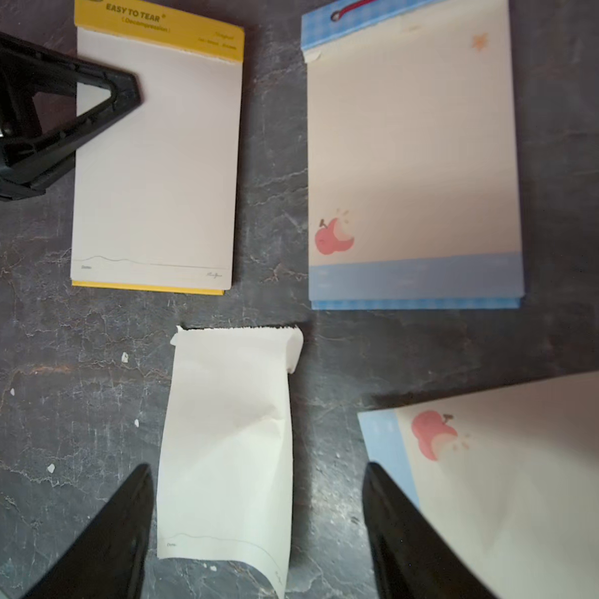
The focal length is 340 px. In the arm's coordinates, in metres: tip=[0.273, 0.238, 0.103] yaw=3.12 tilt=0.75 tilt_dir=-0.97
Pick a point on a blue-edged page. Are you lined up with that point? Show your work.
Blue-edged page: pixel (557, 469)
Spot straight below the gripper: (338, 420)
Offset right in the image ≈ 0.086 m
Offset up in the image ≈ -0.009 m
Image right, in the arm's axes = (cos(yaw), sin(yaw)) = (cos(3.12), sin(3.12)) = (-1.000, 0.022)
Image up, in the arm's axes = (-sin(yaw), cos(yaw)) = (-0.022, -1.000)
Move = offset right × image right + offset up × image up = 0.086 × (-1.000, 0.022) + (-0.009) × (-0.022, -1.000) = (-0.086, 0.011) m
New position = tip + move = (0.273, 0.238) + (-0.086, 0.011) = (0.187, 0.249) m
Distance to move = √((-0.086)² + 0.011²) = 0.087 m
Lined up (within 0.02 m)? 0.087 ≥ 0.02, so no
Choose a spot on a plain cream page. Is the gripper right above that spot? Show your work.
Plain cream page: pixel (229, 441)
Spot straight below the gripper: (338, 420)
Offset right in the image ≈ -0.065 m
Offset up in the image ≈ -0.018 m
Image right, in the arm's axes = (cos(yaw), sin(yaw)) = (cos(3.12), sin(3.12)) = (-1.000, 0.022)
Image up, in the arm's axes = (-sin(yaw), cos(yaw)) = (-0.022, -1.000)
Move = offset right × image right + offset up × image up = -0.065 × (-1.000, 0.022) + (-0.018) × (-0.022, -1.000) = (0.065, 0.017) m
New position = tip + move = (0.273, 0.238) + (0.065, 0.017) = (0.338, 0.255) m
Distance to move = √(0.065² + 0.017²) = 0.067 m
Lined up (within 0.02 m)? 0.067 ≥ 0.02, so no
